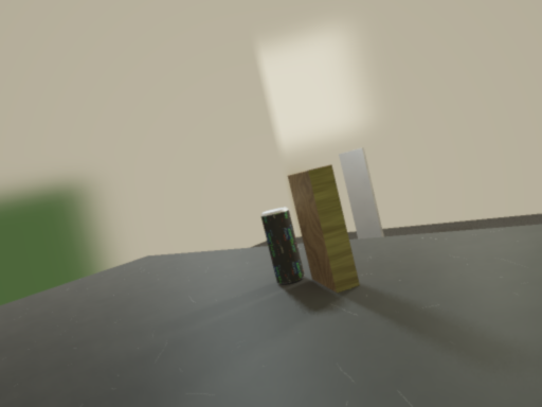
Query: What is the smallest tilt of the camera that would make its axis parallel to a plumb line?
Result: 87°
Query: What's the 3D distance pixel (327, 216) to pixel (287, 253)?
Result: 13.7 centimetres
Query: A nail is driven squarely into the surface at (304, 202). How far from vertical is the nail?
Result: 90°
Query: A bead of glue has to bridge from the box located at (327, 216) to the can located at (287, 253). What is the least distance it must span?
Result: 1.7 centimetres
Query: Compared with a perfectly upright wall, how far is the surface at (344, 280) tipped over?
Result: 0°
